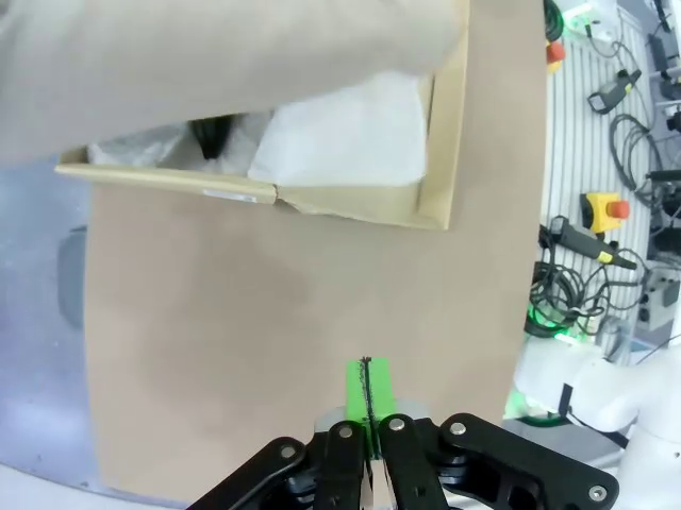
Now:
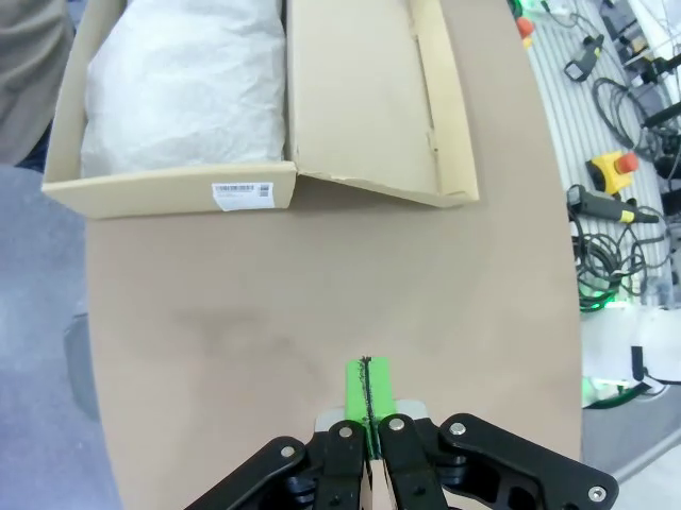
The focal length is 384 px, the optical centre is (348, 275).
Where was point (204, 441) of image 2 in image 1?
[169, 386]
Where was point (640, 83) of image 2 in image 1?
[663, 128]
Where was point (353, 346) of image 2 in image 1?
[306, 332]
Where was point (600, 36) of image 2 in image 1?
[637, 72]
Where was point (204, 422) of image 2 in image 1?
[172, 371]
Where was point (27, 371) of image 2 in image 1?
[18, 271]
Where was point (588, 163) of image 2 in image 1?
[583, 196]
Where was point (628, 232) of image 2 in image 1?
[602, 271]
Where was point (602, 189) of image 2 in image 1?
[588, 226]
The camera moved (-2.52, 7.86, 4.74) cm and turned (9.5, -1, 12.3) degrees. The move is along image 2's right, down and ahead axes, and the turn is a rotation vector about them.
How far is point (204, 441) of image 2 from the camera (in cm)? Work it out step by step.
Match in image 1: (169, 386)
Lens distortion: too large to triangulate
Estimated depth ≈ 35.3 cm
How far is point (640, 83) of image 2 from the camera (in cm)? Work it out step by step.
Match in image 1: (663, 128)
Lens distortion: too large to triangulate
Estimated depth ≈ 72.7 cm
